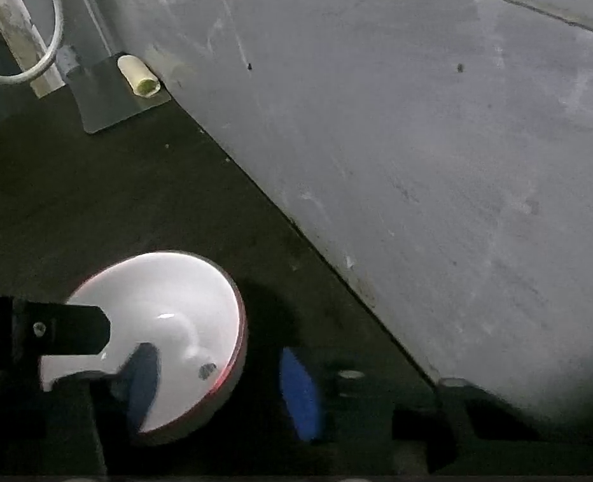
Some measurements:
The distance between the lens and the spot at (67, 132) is 38.7 centimetres.
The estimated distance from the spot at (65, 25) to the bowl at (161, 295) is 57.7 centimetres.
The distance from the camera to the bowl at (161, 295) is 18.4 centimetres.
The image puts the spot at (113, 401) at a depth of 8.0 centimetres.
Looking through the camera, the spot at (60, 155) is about 36.0 centimetres away.
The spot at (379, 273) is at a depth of 17.5 centimetres.
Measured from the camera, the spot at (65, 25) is 57.0 centimetres away.
